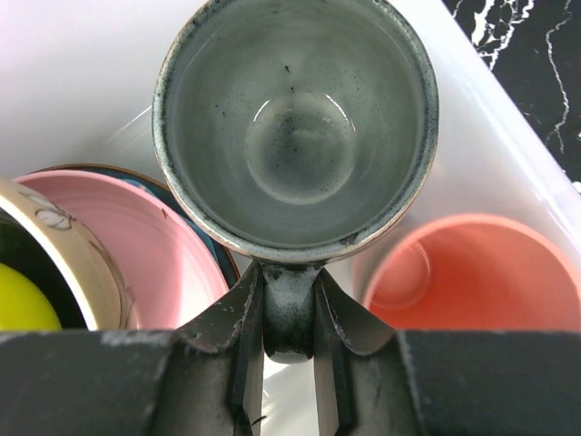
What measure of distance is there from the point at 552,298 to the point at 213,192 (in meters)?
0.135

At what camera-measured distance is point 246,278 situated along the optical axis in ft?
0.379

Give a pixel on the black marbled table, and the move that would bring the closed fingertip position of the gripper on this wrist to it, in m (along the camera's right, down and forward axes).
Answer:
[536,54], offset (0.180, -0.142, 0.109)

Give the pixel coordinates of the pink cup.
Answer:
[472, 272]

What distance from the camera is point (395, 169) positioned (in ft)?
0.371

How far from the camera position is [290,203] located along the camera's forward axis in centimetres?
13.4

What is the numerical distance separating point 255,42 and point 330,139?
0.043 meters

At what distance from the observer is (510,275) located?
6.06 inches

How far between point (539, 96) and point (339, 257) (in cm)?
25.5

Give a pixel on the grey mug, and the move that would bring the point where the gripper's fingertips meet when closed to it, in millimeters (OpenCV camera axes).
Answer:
(295, 118), offset (2, -59, -13)

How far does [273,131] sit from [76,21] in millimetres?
119

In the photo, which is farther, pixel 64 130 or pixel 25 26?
pixel 64 130

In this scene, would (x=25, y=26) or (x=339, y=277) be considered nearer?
(x=25, y=26)

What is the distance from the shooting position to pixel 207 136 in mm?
123

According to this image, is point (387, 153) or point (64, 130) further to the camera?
point (64, 130)

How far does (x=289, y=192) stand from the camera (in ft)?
0.448

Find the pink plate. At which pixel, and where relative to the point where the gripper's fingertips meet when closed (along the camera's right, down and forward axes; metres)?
[172,245], offset (-0.072, -0.005, 0.066)

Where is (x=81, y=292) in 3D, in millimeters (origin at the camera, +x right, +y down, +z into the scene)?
(-78, 26, 129)

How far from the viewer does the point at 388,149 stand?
119mm

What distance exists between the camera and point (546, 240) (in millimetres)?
133

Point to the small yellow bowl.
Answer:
(23,309)

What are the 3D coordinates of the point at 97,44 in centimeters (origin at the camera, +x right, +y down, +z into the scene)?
(-10.4, -9.4, 18.6)

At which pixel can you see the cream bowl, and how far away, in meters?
(64,254), 0.131 meters
